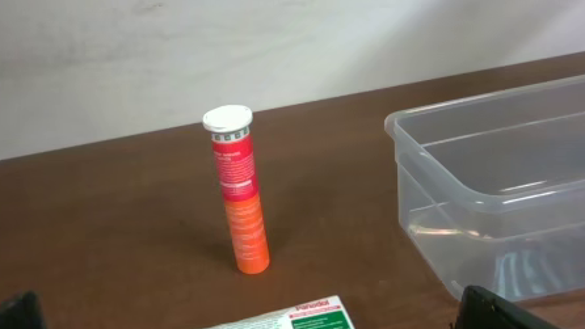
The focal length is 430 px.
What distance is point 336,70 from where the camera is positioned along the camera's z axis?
2.092ft

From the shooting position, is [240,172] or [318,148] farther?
[318,148]

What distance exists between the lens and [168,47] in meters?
0.570

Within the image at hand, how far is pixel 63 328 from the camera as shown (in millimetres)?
314

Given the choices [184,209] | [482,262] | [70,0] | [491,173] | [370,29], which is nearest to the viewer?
[482,262]

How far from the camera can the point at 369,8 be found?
606mm

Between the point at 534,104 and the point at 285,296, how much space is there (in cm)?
26.1

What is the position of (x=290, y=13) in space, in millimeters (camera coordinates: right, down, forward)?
(-4, -207, 585)

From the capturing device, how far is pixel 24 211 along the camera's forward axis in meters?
0.461

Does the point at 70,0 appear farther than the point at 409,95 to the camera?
No

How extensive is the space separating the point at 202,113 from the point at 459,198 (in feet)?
1.464

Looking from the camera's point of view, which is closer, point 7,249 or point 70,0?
point 7,249

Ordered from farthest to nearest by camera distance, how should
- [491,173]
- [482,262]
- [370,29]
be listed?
[370,29]
[491,173]
[482,262]

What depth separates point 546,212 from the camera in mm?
253

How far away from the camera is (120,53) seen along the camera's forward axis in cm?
55.9

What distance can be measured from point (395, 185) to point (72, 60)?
1.460 ft

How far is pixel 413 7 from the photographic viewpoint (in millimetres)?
620

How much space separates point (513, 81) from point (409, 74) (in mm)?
142

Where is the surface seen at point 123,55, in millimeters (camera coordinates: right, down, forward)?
(-230, -149, 562)

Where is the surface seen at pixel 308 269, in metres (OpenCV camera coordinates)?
(0.013, 0.085, 0.348)

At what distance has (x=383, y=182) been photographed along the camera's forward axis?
0.445 metres

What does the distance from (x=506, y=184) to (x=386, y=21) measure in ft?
1.033

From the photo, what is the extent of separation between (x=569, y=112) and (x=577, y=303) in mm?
167
